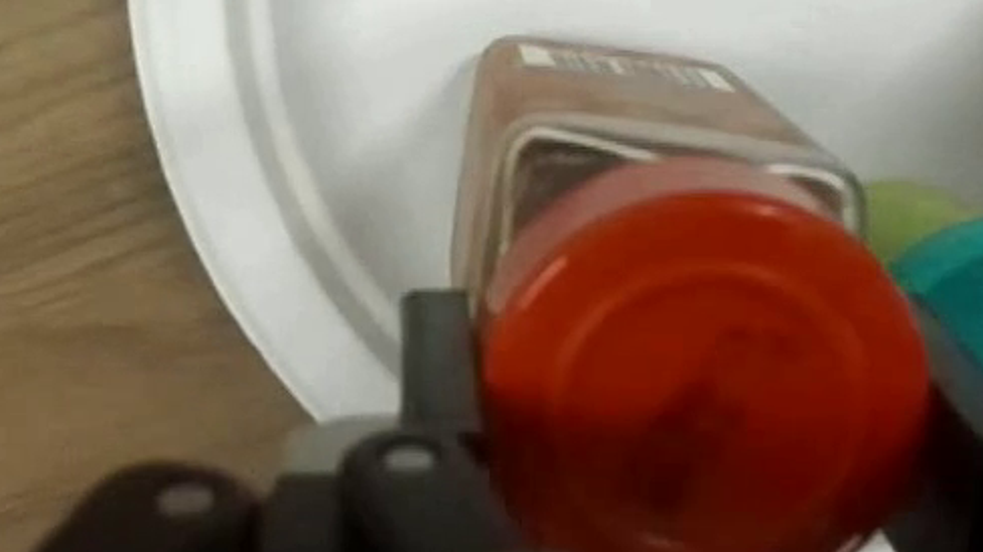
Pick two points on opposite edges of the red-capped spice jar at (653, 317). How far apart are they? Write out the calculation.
Actual size ≈ 3.9 cm
Endpoints: (482, 346), (890, 279)
Apparent size = √((890 - 482)² + (346 - 279)²) = 413 px
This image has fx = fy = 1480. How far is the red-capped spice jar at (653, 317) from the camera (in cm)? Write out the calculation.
Depth = focal length × actual size / apparent size = 1480 × 3.9 / 413 = 14.0 cm
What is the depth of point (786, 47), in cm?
25.0
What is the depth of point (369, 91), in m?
0.247
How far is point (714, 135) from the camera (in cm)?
17.0
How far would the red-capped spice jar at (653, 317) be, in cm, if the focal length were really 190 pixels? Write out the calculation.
Depth = focal length × actual size / apparent size = 190 × 3.9 / 413 = 1.8 cm
